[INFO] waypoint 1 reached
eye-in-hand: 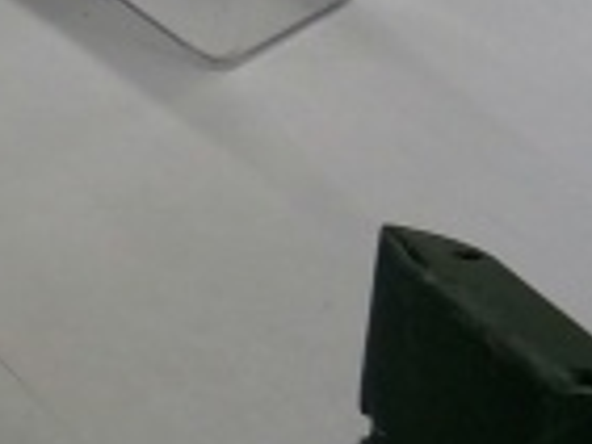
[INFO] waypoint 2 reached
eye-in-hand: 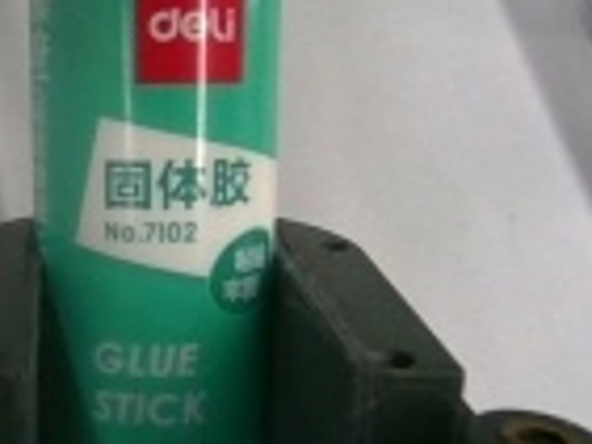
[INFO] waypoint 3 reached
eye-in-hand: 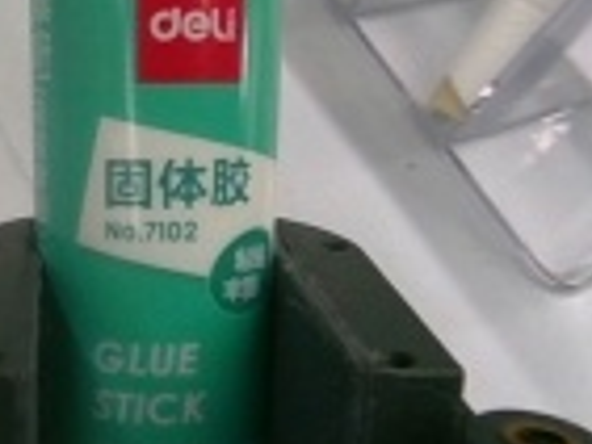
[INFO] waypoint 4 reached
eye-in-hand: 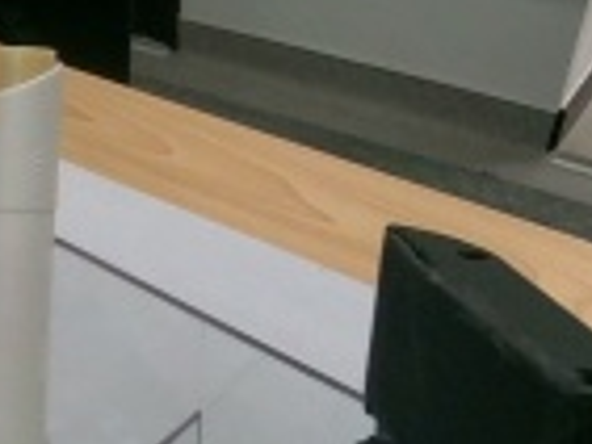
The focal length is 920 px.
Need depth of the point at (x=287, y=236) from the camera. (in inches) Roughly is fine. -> approximately 15 in
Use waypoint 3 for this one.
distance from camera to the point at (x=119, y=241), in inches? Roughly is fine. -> approximately 3 in
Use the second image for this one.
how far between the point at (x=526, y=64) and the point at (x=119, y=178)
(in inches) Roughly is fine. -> approximately 6 in
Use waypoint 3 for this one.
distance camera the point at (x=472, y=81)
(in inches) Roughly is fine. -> approximately 9 in
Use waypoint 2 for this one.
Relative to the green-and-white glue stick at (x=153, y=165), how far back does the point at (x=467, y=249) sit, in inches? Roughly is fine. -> approximately 4 in
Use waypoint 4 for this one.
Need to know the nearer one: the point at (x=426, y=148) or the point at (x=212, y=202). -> the point at (x=212, y=202)
